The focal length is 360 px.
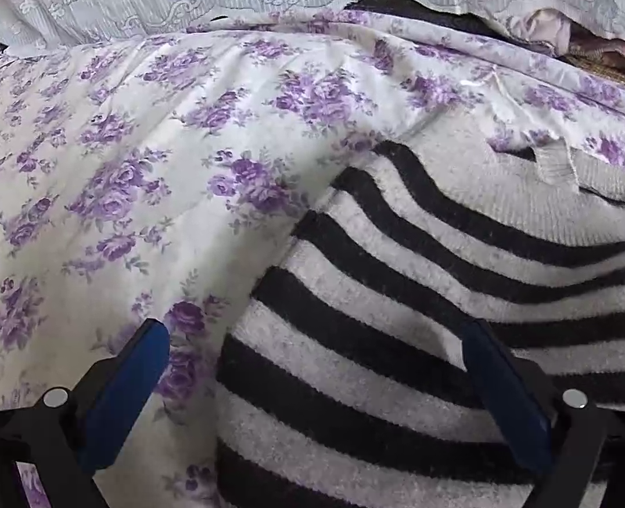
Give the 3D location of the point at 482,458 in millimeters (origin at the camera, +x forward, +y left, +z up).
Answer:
(89, -52, -65)

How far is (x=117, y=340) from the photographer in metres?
0.13

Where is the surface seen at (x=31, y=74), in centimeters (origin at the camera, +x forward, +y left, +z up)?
(39.8, 47.3, 28.5)

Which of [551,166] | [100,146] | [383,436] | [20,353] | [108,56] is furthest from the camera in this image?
[108,56]

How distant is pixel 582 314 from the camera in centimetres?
11.5

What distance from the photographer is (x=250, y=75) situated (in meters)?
0.26

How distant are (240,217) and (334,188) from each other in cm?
5.7

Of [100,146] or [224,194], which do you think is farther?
[100,146]

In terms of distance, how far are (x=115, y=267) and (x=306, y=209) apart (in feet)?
0.34

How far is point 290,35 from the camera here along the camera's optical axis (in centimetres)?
30.9

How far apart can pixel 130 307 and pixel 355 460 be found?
110 mm

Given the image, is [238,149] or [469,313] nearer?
[469,313]

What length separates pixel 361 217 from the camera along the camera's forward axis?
0.470 ft

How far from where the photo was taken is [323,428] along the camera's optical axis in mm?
98

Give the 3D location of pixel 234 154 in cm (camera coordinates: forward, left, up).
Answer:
(20.5, 4.7, 5.9)

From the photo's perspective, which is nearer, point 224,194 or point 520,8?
point 224,194

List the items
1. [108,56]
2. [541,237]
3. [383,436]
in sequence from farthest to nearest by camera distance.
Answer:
[108,56] → [541,237] → [383,436]

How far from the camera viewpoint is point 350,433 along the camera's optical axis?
0.323 feet

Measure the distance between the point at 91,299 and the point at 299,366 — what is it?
4.09 inches

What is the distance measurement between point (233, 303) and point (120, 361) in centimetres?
7.1

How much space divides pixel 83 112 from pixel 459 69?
1.128ft

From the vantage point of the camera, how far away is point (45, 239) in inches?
6.70

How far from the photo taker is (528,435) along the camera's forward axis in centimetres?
6.6
